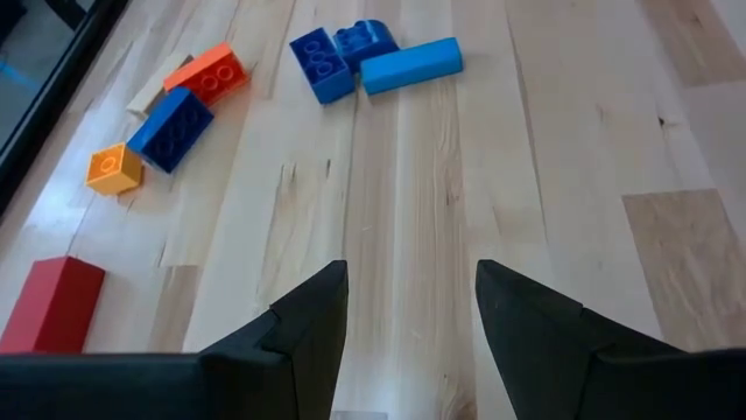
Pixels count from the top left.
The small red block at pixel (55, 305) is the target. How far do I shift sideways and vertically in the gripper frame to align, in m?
It's 0.215 metres left and 0.080 metres down.
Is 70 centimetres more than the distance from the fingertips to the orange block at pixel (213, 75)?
yes
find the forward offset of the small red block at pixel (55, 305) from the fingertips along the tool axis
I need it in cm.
Roughly 10.6 centimetres.
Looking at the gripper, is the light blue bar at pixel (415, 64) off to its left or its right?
Hmm, right.
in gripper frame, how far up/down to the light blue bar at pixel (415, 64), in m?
It's 0.064 metres up.
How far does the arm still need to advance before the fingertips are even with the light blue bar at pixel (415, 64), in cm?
Around 20.5 centimetres to go.
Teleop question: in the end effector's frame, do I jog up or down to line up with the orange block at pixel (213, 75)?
The gripper should go up.
